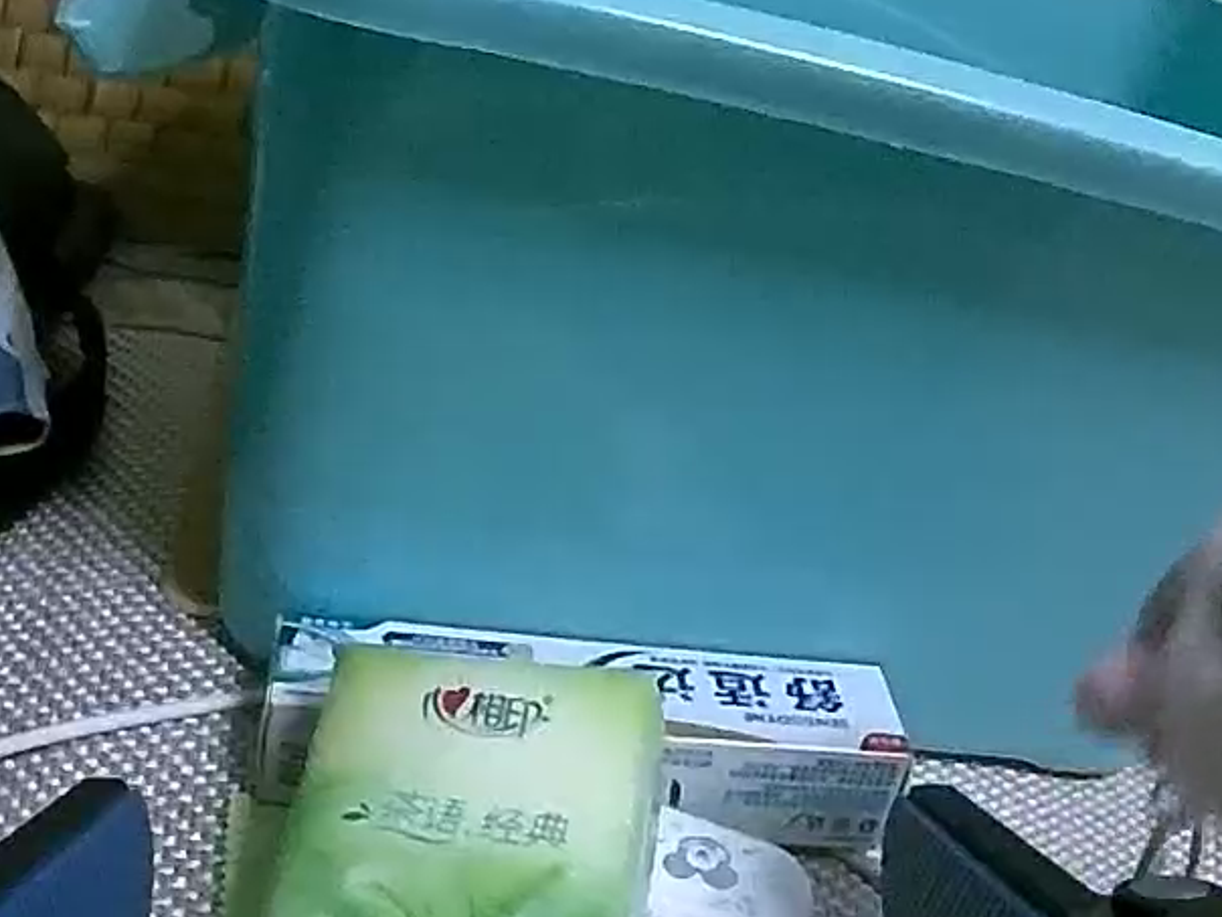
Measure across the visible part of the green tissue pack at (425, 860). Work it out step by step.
True span ≈ 5.2 cm
Opposite edges: (284, 841), (645, 891)
Apparent span = √((645 - 284)² + (891 - 841)²) = 364 px
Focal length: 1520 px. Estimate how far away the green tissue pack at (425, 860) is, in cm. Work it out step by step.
Distance = focal length × true span / apparent span = 1520 × 5.2 / 364 = 21.7 cm
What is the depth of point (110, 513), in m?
0.340
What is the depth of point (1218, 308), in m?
0.251
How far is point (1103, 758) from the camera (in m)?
0.327
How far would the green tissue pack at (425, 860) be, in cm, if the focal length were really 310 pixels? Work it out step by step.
Distance = focal length × true span / apparent span = 310 × 5.2 / 364 = 4.4 cm
